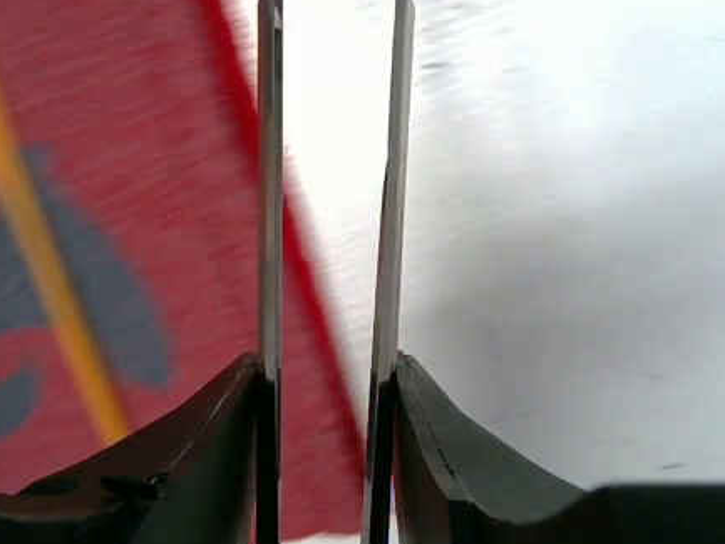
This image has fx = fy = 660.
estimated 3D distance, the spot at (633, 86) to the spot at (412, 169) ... 79 mm
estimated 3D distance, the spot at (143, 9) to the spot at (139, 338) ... 123 mm
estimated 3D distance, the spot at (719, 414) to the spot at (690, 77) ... 120 mm
